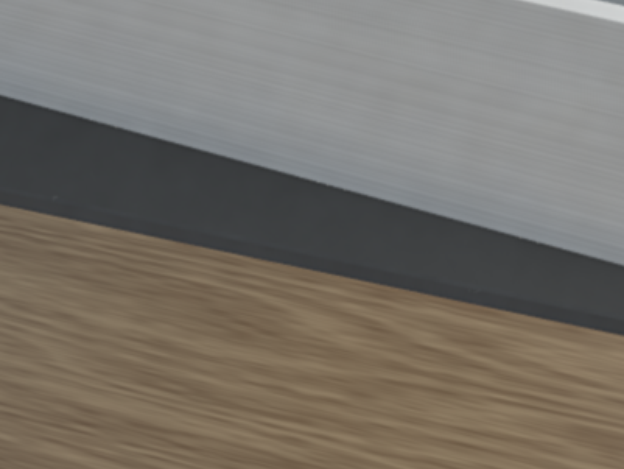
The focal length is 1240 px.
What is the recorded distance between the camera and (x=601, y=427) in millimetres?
1480

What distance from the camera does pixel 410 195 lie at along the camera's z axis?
584mm

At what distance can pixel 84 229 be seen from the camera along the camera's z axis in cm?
160.3

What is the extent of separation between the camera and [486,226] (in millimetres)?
592

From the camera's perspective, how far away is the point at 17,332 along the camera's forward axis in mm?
1566

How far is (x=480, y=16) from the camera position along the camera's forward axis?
402mm

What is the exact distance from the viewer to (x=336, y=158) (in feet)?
1.859

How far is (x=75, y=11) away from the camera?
0.499 m

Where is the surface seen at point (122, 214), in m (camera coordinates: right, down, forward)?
(-0.094, -0.010, 0.610)

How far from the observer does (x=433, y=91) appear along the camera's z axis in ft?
1.531
